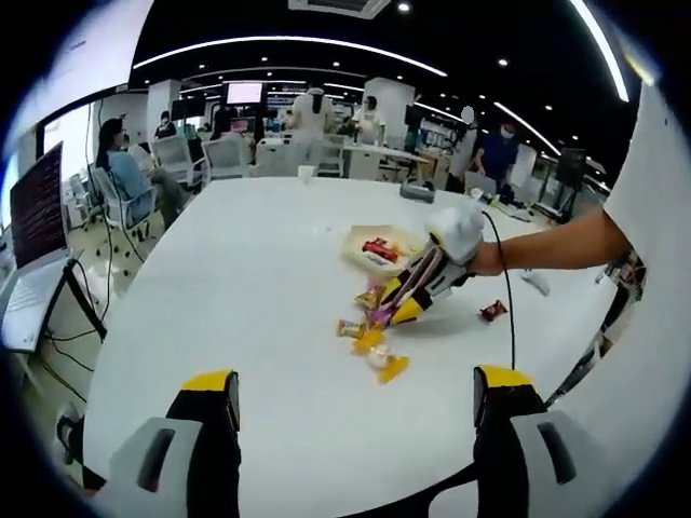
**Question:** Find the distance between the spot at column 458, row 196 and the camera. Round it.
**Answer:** 1.2 metres.

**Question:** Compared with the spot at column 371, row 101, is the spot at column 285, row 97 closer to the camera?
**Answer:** Nope.

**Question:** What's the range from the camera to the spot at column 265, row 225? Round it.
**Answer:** 0.6 metres.

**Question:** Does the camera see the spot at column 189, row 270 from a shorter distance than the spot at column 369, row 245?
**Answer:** Yep.

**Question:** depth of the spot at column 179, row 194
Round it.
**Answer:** 1.6 metres.

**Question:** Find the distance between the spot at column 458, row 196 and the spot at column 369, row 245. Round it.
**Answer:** 1.0 metres.

